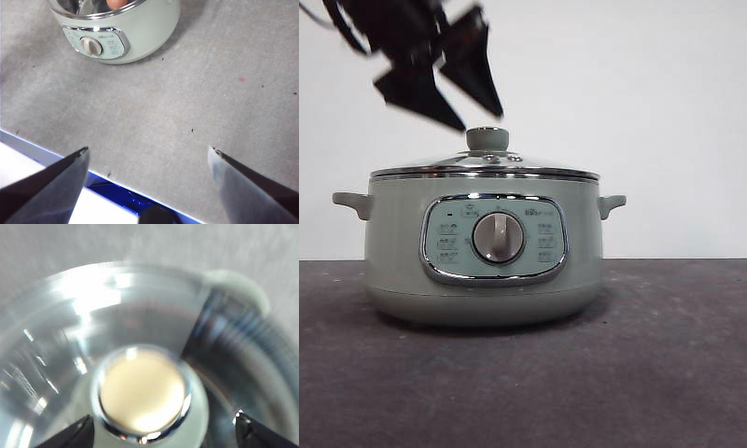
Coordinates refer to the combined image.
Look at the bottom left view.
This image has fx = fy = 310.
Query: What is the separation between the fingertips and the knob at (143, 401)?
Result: 1.5 cm
